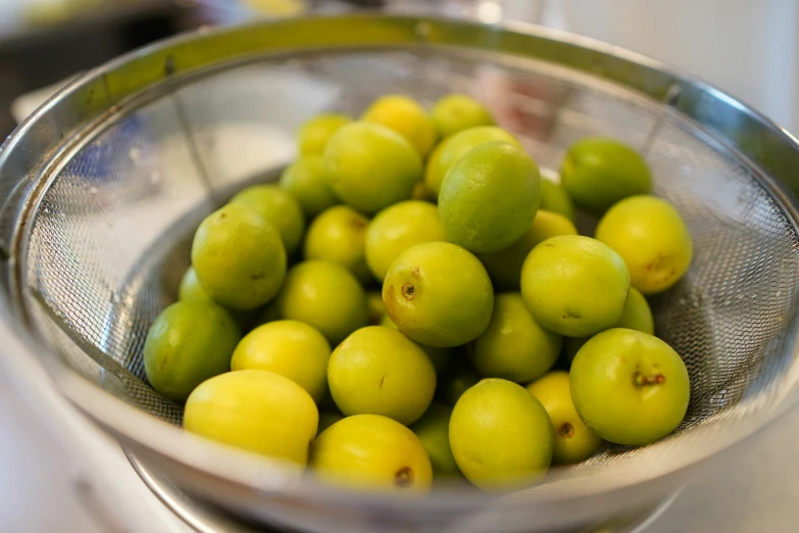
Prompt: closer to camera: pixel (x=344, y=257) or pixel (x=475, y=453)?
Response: pixel (x=475, y=453)

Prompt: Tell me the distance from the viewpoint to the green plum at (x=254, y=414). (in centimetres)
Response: 21.3

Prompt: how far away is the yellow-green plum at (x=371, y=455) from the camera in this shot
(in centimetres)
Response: 21.4

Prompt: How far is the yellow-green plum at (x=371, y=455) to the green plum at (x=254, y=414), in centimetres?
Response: 3.2

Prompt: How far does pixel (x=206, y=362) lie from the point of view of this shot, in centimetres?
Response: 25.1

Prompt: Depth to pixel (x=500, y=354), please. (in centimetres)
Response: 24.9

